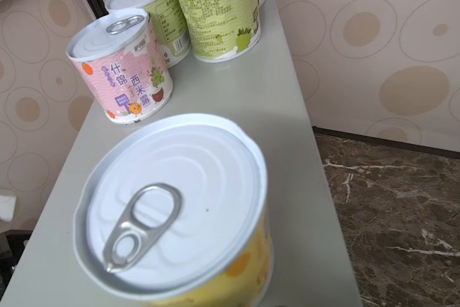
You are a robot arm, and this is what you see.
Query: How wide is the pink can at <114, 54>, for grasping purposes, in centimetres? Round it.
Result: Looks like 7 centimetres.
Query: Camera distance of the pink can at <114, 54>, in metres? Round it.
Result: Close to 0.19 metres.
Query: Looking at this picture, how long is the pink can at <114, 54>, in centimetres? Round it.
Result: About 10 centimetres, I think.
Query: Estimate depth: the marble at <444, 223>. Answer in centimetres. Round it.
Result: 43 centimetres.
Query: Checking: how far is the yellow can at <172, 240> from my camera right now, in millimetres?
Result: Around 79 millimetres.
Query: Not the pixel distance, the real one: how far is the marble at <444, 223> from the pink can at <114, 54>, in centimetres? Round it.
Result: They're about 57 centimetres apart.
